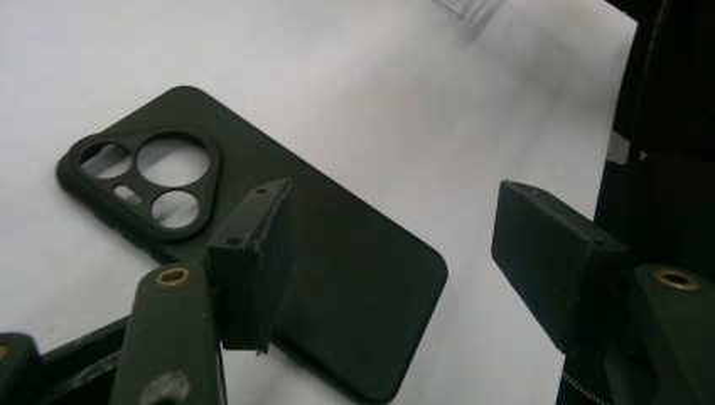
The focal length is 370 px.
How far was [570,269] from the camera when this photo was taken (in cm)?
7.5

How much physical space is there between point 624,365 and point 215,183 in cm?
14.8

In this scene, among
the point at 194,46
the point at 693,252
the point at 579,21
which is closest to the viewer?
the point at 194,46

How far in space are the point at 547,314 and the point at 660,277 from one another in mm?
24

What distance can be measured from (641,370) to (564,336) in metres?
0.015

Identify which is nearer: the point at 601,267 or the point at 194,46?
the point at 601,267

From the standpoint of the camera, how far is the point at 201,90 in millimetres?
184

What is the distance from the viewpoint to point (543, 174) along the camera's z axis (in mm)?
247

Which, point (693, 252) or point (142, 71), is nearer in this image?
point (142, 71)

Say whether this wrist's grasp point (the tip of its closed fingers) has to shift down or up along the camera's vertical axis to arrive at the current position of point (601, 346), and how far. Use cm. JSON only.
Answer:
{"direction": "down", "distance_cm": 2.3}

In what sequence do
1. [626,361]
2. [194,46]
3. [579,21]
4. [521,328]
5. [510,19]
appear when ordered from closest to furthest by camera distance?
1. [626,361]
2. [521,328]
3. [194,46]
4. [510,19]
5. [579,21]

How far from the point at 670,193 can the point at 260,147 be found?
0.973ft

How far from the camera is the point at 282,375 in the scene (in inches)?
5.49

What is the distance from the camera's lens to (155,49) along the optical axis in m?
0.202

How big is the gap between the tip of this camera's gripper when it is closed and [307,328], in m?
0.059

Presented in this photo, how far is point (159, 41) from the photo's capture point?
0.675 feet

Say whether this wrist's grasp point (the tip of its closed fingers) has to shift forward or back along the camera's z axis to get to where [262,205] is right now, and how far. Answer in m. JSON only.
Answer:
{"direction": "back", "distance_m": 0.024}

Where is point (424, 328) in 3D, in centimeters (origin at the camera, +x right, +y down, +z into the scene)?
(2.9, 5.4, 15.6)

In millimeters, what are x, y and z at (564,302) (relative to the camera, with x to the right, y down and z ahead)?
(44, 21, 77)

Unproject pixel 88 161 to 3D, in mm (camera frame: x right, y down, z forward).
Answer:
(-111, -17, 150)

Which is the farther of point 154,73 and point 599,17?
point 599,17

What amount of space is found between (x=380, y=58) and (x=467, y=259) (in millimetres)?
152

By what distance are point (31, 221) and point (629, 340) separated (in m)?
0.192

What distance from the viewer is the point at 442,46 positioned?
0.289 meters

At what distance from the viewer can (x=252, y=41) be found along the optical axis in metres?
0.228

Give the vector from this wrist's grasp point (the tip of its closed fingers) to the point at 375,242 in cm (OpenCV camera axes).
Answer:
(-0.2, 1.2, 5.6)

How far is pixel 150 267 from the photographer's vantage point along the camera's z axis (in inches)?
5.70
